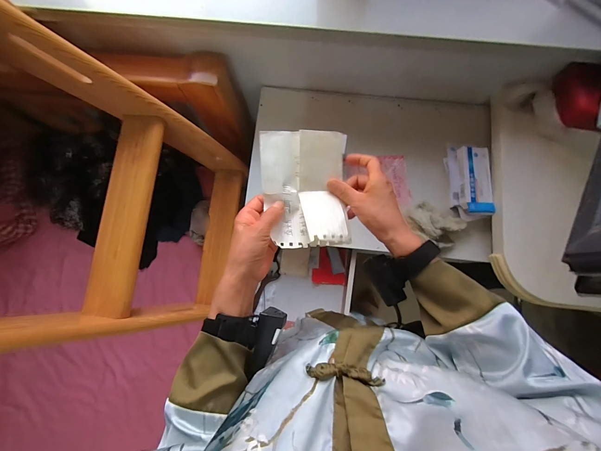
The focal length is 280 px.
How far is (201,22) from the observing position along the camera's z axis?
0.602 meters

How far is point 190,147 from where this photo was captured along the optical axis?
24.20 inches

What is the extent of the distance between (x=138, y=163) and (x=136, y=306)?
1.986 feet

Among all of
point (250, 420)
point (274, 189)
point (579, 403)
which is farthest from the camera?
point (274, 189)

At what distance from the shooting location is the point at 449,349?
35.1 centimetres

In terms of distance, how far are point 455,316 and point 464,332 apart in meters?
0.019

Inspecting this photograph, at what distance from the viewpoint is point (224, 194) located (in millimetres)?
732

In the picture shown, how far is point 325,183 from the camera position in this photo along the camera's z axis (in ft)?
1.346

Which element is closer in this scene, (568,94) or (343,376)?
(343,376)

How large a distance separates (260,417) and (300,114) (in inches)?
26.25

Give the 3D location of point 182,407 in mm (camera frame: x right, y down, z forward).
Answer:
(-129, 197, 301)

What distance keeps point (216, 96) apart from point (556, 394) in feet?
2.261

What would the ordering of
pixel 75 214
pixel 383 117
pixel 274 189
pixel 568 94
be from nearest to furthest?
pixel 274 189
pixel 568 94
pixel 383 117
pixel 75 214

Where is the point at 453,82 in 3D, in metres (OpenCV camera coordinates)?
(0.354, -0.330, 0.643)

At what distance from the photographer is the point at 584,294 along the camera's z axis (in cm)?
39.7

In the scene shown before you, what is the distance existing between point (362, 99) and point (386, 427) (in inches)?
27.35

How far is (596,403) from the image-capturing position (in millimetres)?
256

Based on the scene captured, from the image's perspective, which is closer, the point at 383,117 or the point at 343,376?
the point at 343,376

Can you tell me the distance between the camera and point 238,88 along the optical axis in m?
0.742

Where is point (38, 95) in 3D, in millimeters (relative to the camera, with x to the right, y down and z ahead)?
(-684, -339, 724)

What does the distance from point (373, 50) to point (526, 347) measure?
2.091 ft

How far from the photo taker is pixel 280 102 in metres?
0.703

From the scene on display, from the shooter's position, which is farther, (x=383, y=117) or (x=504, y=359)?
(x=383, y=117)
